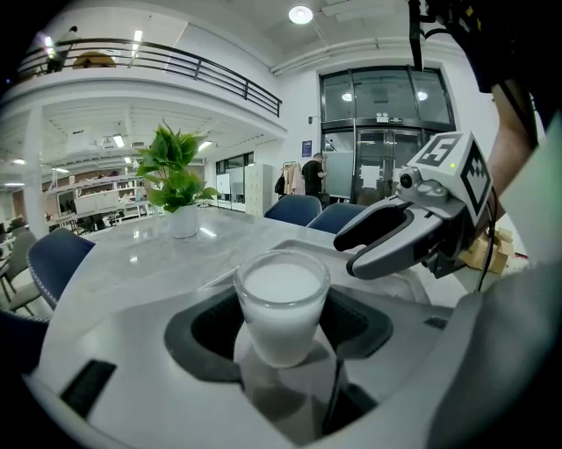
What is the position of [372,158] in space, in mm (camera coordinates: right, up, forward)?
(2214, 1520, 2655)

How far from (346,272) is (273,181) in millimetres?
4186

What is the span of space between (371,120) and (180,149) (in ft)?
12.791

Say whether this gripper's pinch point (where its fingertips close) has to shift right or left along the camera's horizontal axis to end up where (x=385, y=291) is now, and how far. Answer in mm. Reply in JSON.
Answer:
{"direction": "right", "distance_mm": 139}

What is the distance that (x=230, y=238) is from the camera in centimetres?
36.6

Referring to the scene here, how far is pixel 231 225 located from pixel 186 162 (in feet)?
0.889

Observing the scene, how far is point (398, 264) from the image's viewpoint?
86mm

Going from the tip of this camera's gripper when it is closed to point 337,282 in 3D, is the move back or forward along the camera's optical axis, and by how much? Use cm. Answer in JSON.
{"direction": "forward", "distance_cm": 6.5}

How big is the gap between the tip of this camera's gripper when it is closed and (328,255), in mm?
161

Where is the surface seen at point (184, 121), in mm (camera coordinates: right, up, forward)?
(-2328, 2419, 2331)

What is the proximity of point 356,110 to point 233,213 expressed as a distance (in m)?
4.020

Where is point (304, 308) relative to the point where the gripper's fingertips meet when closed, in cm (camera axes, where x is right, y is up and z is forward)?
(0.4, 1.0, -5.1)

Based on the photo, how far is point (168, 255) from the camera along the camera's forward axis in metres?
0.254

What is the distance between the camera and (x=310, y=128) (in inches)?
122.50

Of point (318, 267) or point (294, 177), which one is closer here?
point (318, 267)

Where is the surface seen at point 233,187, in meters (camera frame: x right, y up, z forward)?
(-1.988, 1.408, 5.240)

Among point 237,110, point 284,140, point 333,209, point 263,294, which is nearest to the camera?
point 263,294

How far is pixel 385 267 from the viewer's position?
0.090 metres

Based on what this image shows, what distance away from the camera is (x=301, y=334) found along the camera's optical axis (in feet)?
0.214

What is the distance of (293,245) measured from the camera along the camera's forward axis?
29.3 centimetres

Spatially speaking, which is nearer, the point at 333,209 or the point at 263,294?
the point at 263,294

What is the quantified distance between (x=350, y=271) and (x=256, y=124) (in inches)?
141.47

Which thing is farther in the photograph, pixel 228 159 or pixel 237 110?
pixel 228 159

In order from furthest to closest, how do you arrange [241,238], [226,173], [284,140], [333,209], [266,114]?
[226,173], [284,140], [266,114], [333,209], [241,238]

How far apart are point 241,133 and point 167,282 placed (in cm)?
451.8

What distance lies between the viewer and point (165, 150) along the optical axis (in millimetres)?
237

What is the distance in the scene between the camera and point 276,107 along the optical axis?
3.304m
